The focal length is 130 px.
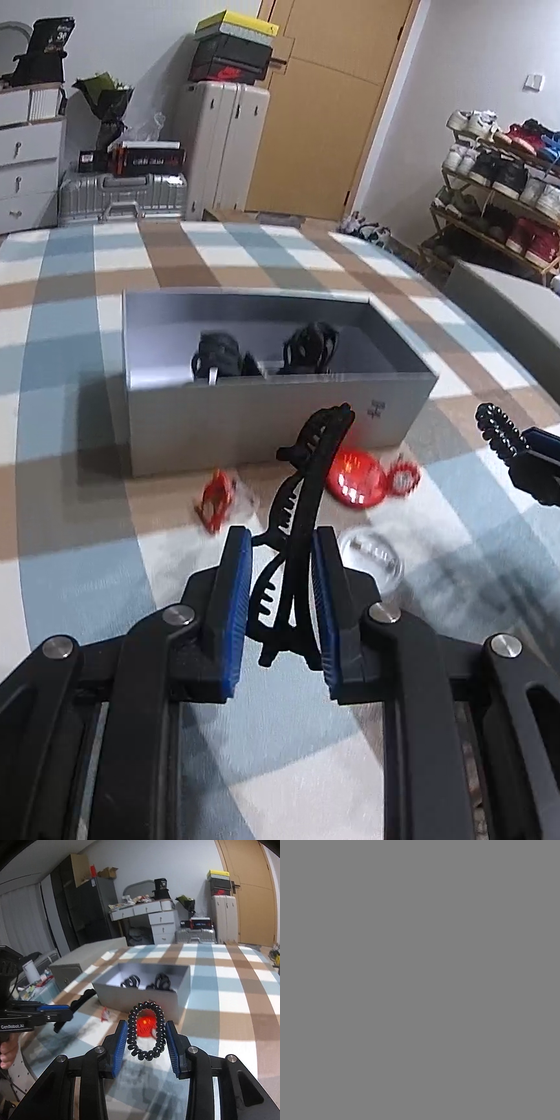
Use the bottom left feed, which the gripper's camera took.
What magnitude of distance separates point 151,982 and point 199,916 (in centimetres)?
166.2

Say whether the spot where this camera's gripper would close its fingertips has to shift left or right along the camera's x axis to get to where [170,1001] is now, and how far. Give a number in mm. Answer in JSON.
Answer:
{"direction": "right", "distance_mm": 37}

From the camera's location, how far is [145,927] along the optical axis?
2071 millimetres

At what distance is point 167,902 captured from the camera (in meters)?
1.51

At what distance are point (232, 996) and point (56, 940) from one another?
348.5 centimetres

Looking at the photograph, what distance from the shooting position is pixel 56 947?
9.130ft

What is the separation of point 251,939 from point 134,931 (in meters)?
1.97

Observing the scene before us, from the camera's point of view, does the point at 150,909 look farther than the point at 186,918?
No

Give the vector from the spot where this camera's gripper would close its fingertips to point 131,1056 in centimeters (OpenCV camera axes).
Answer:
(-2.1, 6.7, 4.7)

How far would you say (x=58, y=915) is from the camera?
2.28 meters

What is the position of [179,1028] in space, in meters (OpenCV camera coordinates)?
(0.065, 0.078, 0.200)

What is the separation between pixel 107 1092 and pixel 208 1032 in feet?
0.57

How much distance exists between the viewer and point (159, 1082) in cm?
12.9

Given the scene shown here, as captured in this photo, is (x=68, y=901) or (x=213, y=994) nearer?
(x=213, y=994)

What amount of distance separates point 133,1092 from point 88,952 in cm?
65.3

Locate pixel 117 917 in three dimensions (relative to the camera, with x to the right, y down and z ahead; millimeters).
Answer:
(-345, -948, 1849)

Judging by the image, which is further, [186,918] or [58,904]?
[58,904]

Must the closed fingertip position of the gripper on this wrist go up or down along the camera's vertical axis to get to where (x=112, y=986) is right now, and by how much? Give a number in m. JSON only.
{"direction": "up", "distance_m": 0.034}

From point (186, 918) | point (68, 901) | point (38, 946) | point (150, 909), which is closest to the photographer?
point (150, 909)

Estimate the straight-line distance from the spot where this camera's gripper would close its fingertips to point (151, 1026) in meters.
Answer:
0.09

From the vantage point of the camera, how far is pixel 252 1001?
196 millimetres

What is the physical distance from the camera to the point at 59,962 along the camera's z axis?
2.282 ft

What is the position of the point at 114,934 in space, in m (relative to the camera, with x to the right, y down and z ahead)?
(-0.426, -0.766, 2.091)

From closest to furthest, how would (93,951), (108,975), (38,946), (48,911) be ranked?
(108,975)
(93,951)
(48,911)
(38,946)

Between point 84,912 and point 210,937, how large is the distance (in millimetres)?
2025

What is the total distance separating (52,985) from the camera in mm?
824

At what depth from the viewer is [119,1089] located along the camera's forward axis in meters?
0.13
